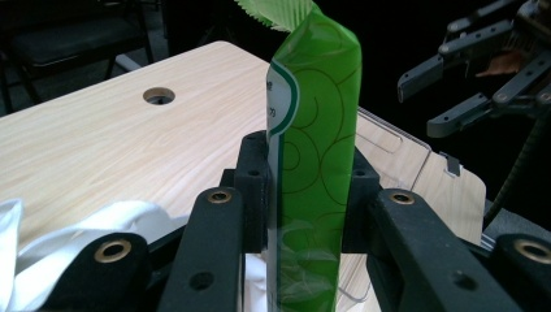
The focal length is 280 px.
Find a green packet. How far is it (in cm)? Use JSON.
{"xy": [315, 72], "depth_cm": 7.0}
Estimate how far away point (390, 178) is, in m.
0.436
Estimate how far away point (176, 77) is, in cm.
50.3
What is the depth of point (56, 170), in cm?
32.8
